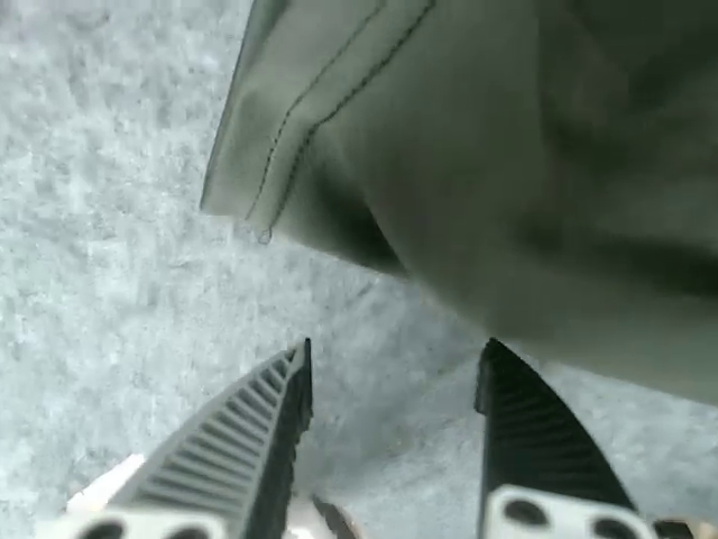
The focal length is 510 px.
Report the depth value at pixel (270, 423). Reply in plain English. The camera sees pixel (270, 423) at a depth of 0.097 m.
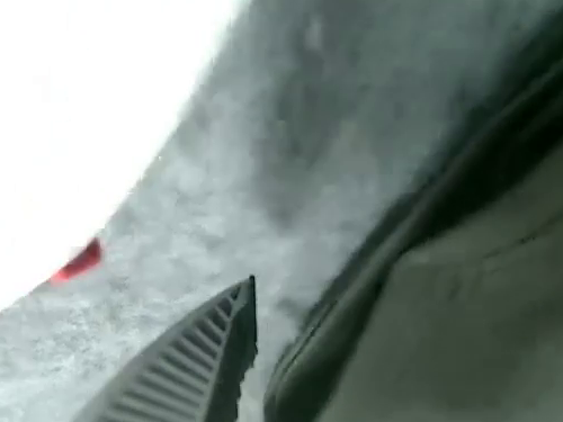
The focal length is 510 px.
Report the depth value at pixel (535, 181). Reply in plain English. The camera sees pixel (535, 181) at a depth of 0.119 m.
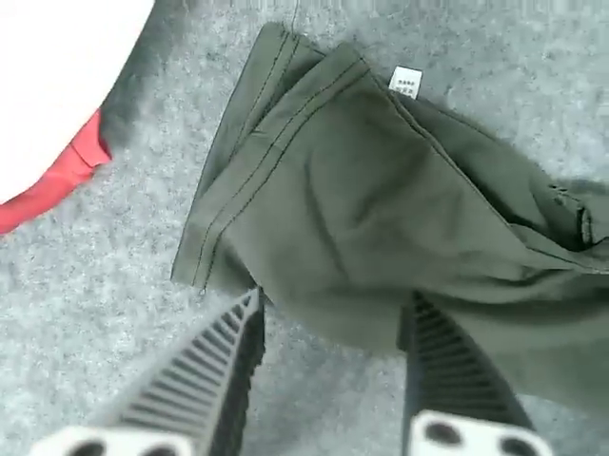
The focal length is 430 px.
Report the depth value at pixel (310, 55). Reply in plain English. The camera sees pixel (310, 55) at a depth of 0.209 m.
